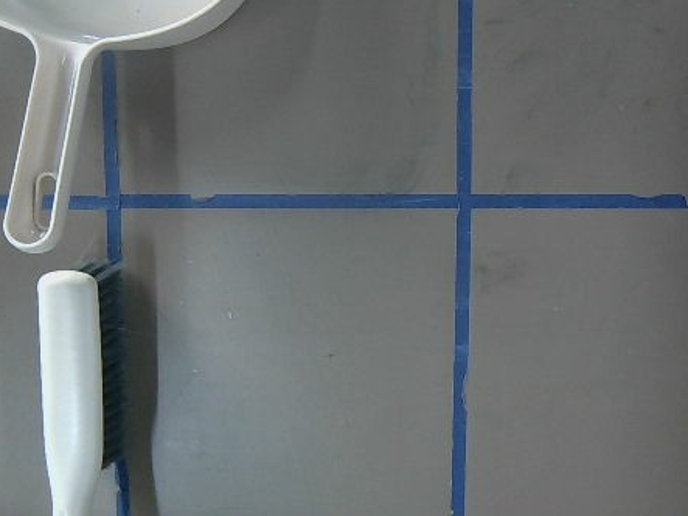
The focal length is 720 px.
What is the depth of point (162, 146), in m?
0.50
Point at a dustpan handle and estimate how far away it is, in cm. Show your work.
Position in the image: (52, 129)
Edges: (29, 252), (66, 44)
Size in the image = sqrt((66 - 29)^2 + (252 - 44)^2) = 211 px
Real size ≈ 13.0 cm
Depth = focal length * real size / size in the image = 720 * 13.0 / 211 = 44.4 cm
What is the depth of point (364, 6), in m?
0.48
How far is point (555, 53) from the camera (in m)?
0.49
